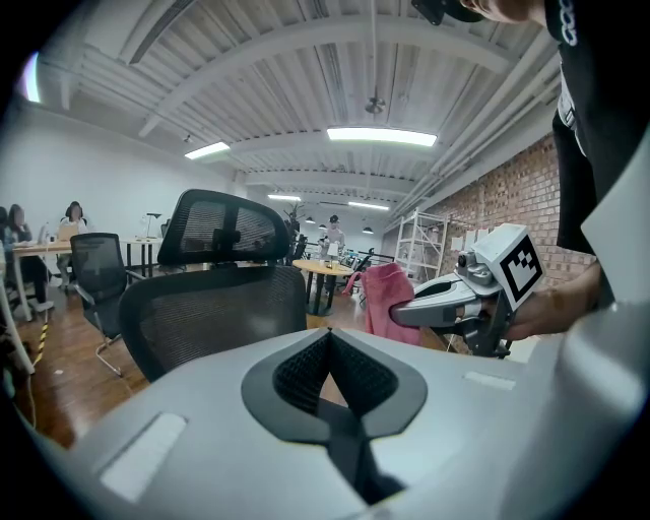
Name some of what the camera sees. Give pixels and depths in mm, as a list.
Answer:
- backrest [218, 316]: 277 mm

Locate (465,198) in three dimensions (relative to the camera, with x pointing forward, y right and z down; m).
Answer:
(1.592, 1.879, -0.807)

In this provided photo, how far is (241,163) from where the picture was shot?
342.7cm

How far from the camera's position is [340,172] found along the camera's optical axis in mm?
3514

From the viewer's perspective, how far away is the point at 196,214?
0.750ft

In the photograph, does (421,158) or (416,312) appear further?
(421,158)

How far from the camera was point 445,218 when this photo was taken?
2067mm

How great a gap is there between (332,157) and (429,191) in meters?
2.118

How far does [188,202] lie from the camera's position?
210 millimetres

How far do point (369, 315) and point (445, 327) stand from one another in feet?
0.344

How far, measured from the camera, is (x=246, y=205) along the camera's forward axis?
0.311 metres

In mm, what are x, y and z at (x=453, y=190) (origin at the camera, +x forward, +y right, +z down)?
(1896, 1977, -1058)

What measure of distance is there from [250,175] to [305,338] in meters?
5.244

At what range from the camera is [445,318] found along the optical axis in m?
0.149

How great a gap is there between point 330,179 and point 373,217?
176.9cm

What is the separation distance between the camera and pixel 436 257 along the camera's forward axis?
7.384 ft

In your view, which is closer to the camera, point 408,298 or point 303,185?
point 408,298

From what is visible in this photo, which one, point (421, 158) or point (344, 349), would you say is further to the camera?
point (421, 158)
